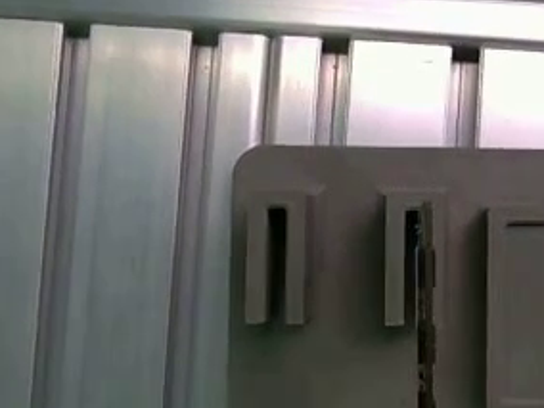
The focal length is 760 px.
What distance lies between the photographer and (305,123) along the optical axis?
22.8cm

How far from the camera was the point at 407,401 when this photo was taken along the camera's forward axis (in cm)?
21.6

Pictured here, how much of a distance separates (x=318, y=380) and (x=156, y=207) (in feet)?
0.230

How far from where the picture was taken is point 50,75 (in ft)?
0.785

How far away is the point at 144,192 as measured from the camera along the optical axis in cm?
23.4

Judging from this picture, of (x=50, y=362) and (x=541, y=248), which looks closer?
(x=541, y=248)

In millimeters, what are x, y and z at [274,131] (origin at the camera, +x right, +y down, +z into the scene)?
(1, -22, 229)

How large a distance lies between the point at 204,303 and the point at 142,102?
0.063 meters

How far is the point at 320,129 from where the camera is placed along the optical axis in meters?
0.229

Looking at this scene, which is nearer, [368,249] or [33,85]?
[368,249]

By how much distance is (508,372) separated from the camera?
20.3cm

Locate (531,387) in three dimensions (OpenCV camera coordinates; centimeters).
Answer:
(7.2, 5.1, 20.2)

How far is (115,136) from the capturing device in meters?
0.236

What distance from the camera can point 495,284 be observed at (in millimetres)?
204

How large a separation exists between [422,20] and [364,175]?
0.051 meters

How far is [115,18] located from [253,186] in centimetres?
6.8

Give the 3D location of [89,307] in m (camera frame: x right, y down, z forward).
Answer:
(-0.053, 0.031, 0.234)

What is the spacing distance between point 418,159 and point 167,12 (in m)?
0.088

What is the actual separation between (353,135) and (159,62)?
6.2cm

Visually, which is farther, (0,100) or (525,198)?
(0,100)

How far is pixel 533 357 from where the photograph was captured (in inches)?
8.01
